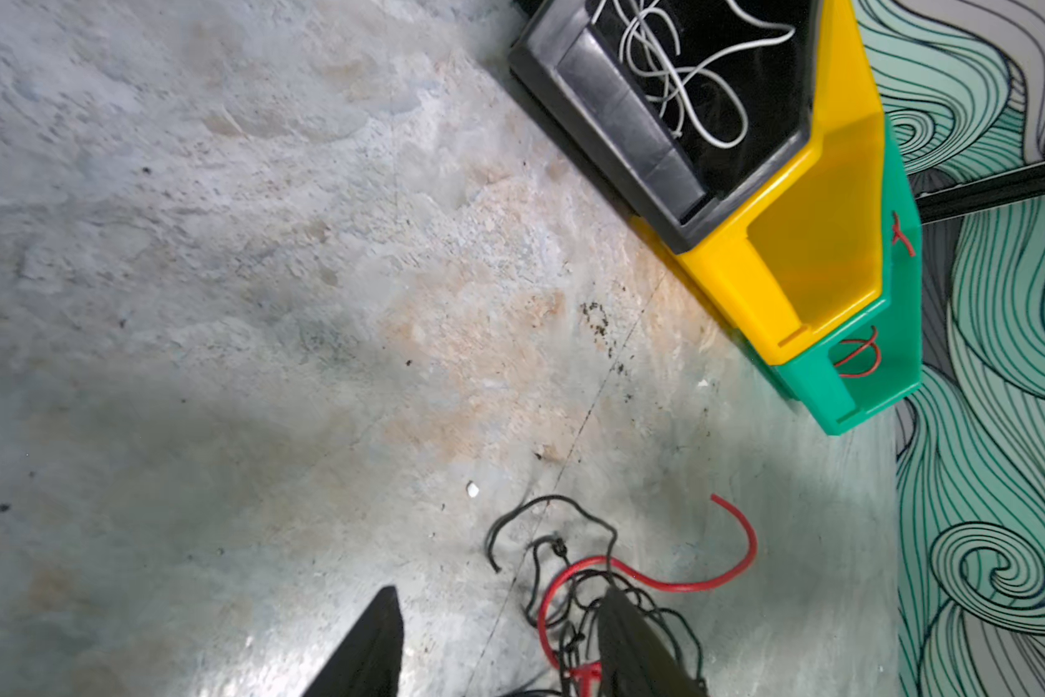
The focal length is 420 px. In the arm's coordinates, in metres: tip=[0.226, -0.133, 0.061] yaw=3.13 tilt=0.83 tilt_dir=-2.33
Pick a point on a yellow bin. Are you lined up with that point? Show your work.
Yellow bin: pixel (789, 265)
Going straight down, the gripper lands at: (391, 546)
Offset right in the image ≈ 0.263 m
Offset up in the image ≈ 0.133 m
Image right, in the arm's axes = (cos(yaw), sin(yaw)) = (cos(3.13), sin(3.13)) = (-1.000, 0.012)
Image up, in the arm's axes = (-sin(yaw), cos(yaw)) = (-0.012, -1.000)
Move = offset right × image right + offset up × image up = 0.263 × (-1.000, 0.012) + 0.133 × (-0.012, -1.000) = (-0.265, -0.130) m
Target = tip + move = (0.226, -0.133) + (-0.265, -0.130) = (-0.039, -0.263) m
Length of the move = √((-0.265)² + (-0.130)²) = 0.295 m
Lined up (within 0.02 m)? 0.295 ≥ 0.02, so no
